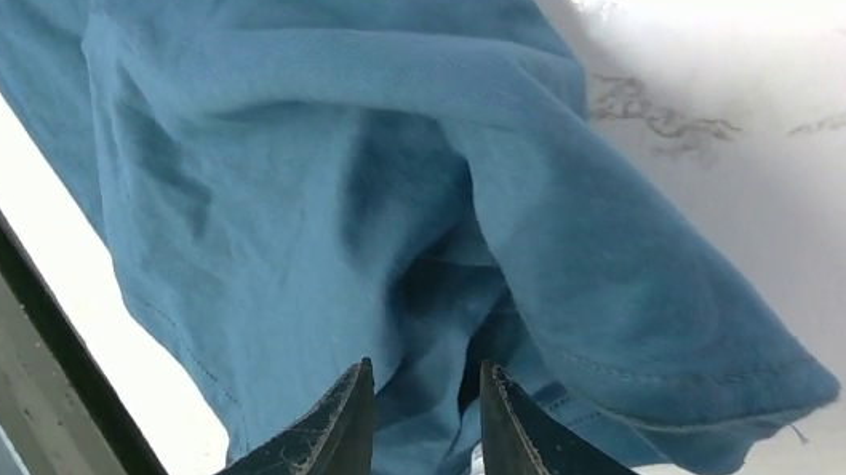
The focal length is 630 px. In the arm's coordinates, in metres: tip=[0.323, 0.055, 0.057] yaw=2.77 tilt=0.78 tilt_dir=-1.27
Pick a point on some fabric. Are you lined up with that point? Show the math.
Fabric: at (325, 146)
Going straight down, the gripper lands at: (514, 328)
Gap right in the image ≈ -0.054 m
Gap up in the image ≈ 0.053 m
Image right, in the arm's axes = (cos(yaw), sin(yaw)) = (cos(2.77), sin(2.77)) = (-0.932, 0.363)
Image up, in the arm's axes = (-sin(yaw), cos(yaw)) = (-0.363, -0.932)
Move = gap right × image right + gap up × image up = -0.054 × (-0.932, 0.363) + 0.053 × (-0.363, -0.932) = (0.031, -0.069) m
New position = tip + move = (0.323, 0.055) + (0.031, -0.069) = (0.354, -0.014) m
Length of the move = √(0.031² + (-0.069)²) = 0.076 m
Lined up (within 0.02 m)? 0.076 ≥ 0.02, so no
